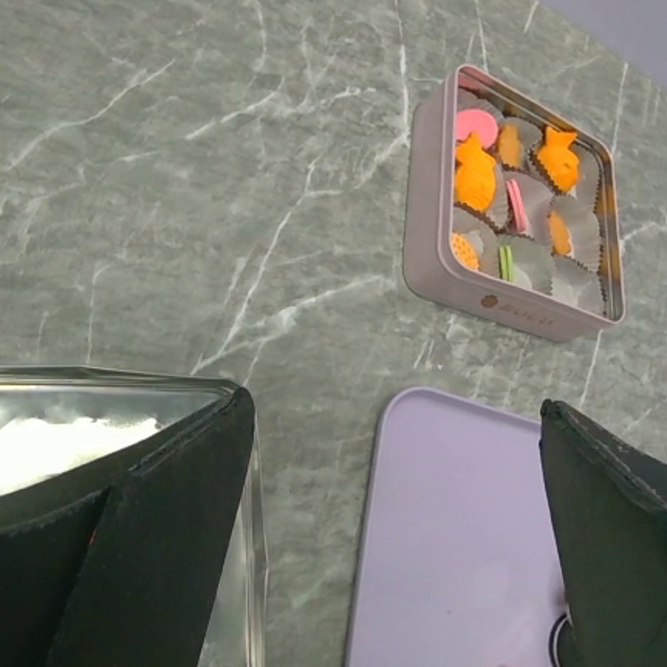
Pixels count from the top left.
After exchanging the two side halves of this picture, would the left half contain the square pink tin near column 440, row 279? yes
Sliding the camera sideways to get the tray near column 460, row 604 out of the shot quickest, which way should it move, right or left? left
